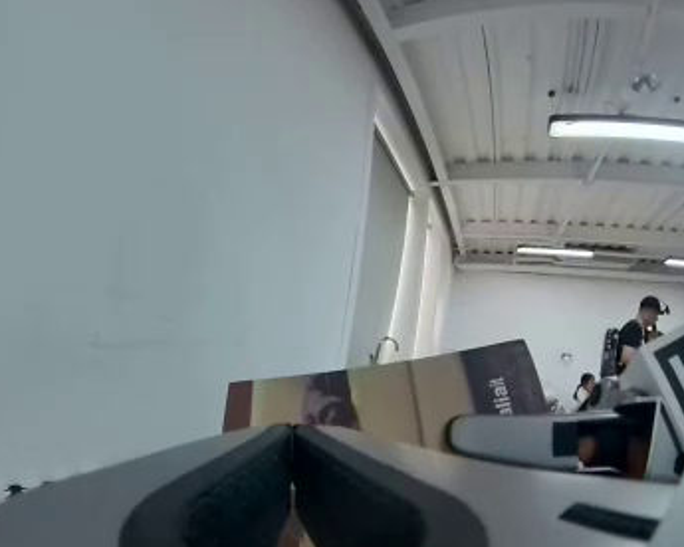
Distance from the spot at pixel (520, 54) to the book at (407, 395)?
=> 8.0 feet
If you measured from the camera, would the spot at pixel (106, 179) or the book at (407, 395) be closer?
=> the book at (407, 395)
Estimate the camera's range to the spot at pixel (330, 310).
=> 4.3 feet
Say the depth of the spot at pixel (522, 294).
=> 17.3 feet
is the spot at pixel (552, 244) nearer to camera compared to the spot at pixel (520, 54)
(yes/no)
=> no
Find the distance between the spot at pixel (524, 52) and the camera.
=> 5.4 feet
